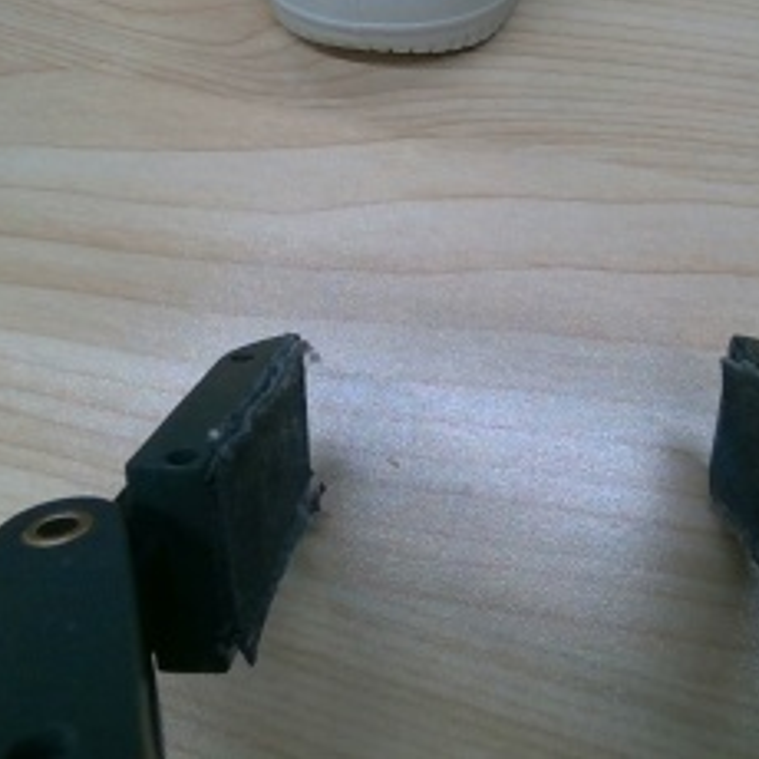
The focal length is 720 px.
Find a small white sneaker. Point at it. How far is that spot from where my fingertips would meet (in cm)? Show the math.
Where the fingertips would meet: at (510, 404), depth ≈ 11.2 cm
Small white sneaker: at (384, 8), depth ≈ 14.0 cm
Ahead = object depth - fingertip depth = 14.0 - 11.2 = 2.8 cm
Right of the fingertips ≈ -2.2 cm
Down from the fingertips ≈ -7.6 cm
Distance = √(ahead² + right² + down²) = √(2.8² + (-2.2)² + (-7.6)²) = 8.4 cm
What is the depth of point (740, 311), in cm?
12.2
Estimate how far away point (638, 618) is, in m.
0.10
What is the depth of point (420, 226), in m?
0.13
